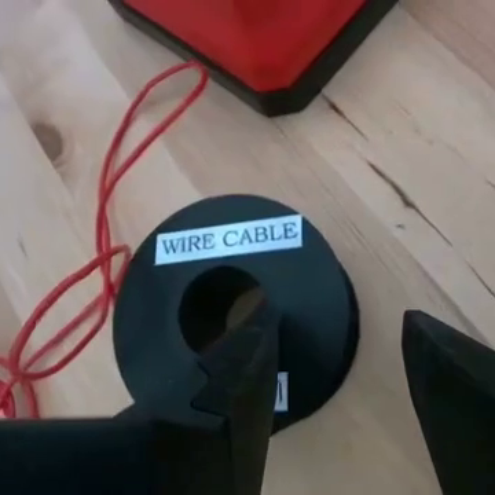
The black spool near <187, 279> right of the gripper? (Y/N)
N
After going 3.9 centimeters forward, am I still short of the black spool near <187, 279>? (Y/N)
N
